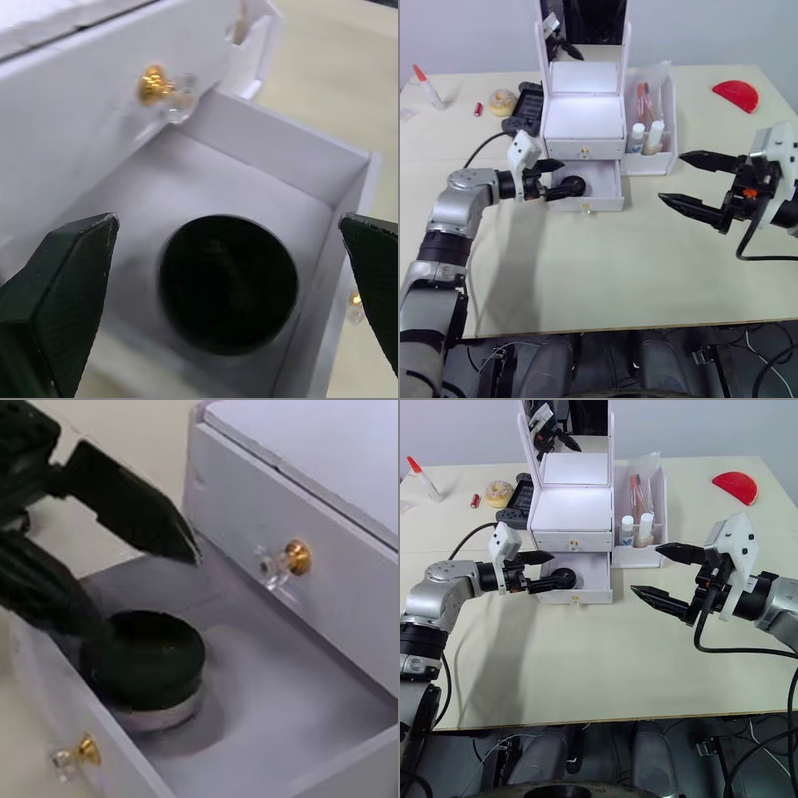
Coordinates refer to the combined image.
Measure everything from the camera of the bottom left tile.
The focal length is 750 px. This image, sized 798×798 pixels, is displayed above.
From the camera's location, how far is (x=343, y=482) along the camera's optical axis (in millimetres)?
286

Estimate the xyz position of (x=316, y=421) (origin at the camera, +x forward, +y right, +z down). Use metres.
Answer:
(0.330, 0.049, -0.074)

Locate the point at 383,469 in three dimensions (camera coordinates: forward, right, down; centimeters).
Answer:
(29.9, 7.0, -4.9)

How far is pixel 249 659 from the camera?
0.364 metres

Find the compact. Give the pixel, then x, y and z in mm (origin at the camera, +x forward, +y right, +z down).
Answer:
(152, 661), at (309, -20, 26)

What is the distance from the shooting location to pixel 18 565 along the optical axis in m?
0.276

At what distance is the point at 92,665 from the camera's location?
307 millimetres

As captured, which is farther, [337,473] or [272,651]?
[272,651]

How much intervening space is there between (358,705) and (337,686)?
14 mm

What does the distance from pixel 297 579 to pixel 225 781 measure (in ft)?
0.289

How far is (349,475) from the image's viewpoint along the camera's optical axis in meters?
0.292

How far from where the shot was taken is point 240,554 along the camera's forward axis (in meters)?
0.331

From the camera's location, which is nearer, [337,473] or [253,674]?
[337,473]

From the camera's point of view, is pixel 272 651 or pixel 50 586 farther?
pixel 272 651

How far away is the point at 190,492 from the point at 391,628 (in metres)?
0.122

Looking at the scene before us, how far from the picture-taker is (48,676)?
0.309 metres

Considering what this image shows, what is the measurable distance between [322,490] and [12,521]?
127 millimetres

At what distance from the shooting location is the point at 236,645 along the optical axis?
0.371 metres
